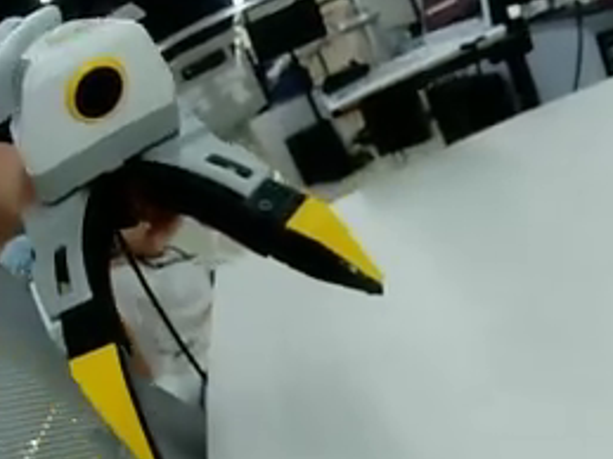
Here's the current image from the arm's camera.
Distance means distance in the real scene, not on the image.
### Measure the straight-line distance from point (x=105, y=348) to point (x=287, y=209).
Roughly 9.3 centimeters

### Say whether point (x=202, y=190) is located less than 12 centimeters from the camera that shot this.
No

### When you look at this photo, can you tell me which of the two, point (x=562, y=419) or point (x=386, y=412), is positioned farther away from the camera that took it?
Point (x=386, y=412)

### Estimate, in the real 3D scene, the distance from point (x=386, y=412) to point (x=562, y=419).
Roughly 8.7 centimeters

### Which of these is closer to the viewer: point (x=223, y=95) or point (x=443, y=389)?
Point (x=443, y=389)

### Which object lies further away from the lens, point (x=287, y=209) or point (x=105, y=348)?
Point (x=287, y=209)

